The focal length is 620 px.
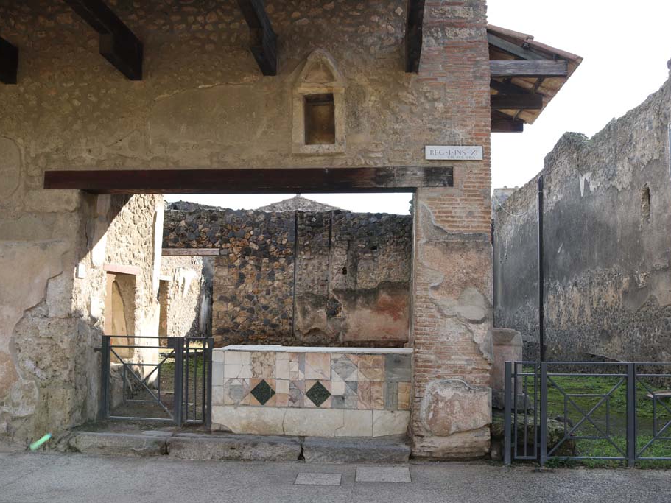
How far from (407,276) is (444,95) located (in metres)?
7.58

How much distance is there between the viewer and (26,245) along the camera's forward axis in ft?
21.4

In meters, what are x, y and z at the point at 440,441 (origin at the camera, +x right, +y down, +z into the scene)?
(1.01, 1.84, 6.01)

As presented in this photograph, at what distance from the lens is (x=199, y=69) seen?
6.53m

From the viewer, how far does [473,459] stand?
598cm

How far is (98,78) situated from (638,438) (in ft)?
22.9

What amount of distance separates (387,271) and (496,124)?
5.93 m

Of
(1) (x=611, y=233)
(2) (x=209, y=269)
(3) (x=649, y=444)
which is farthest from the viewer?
(2) (x=209, y=269)

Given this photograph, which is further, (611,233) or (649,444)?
(611,233)

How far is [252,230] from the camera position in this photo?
14205 mm

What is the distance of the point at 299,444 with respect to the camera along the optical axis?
613 centimetres

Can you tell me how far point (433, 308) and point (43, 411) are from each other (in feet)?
13.7

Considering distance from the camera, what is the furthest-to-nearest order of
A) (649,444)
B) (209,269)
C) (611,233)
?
(209,269) → (611,233) → (649,444)

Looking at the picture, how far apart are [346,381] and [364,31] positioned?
363cm

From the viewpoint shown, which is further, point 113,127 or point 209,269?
point 209,269

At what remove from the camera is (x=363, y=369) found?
21.0 feet

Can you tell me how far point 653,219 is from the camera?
428 inches

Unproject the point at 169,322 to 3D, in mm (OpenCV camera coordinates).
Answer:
(-4761, 2051, 17638)

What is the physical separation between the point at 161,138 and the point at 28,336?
2517 mm

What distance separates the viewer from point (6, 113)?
6653mm

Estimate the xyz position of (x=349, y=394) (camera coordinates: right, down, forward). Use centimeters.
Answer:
(14, 147, 636)

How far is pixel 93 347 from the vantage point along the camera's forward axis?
22.5ft
